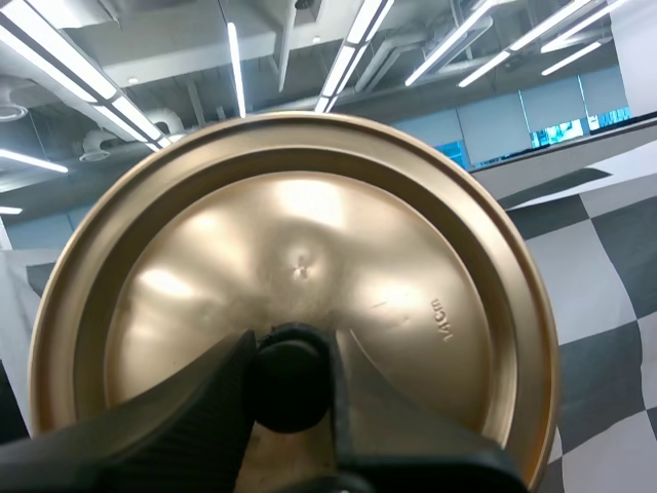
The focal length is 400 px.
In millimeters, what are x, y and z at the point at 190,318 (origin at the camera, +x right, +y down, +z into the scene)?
(-51, 26, 139)

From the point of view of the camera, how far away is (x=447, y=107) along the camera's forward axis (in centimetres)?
486.5

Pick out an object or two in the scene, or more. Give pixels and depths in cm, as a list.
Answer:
- lid (309, 235): 14.2 cm
- black knob (287, 369): 11.4 cm

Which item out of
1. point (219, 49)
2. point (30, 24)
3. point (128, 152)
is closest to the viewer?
point (30, 24)

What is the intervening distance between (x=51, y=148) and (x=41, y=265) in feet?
13.555

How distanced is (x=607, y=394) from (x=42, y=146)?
4691 mm

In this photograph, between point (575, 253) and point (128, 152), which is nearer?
point (575, 253)

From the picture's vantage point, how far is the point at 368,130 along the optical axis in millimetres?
139

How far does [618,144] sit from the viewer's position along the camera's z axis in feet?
2.998

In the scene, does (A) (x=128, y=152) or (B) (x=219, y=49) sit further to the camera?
(A) (x=128, y=152)

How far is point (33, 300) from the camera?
21.14 inches

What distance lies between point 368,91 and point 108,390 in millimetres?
4967

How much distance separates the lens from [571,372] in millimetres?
563

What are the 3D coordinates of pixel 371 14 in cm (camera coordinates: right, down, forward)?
(21.6, -141.6, 242.8)

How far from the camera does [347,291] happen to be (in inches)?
5.54

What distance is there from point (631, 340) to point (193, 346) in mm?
646

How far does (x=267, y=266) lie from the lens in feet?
0.463

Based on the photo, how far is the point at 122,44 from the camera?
2.567 meters
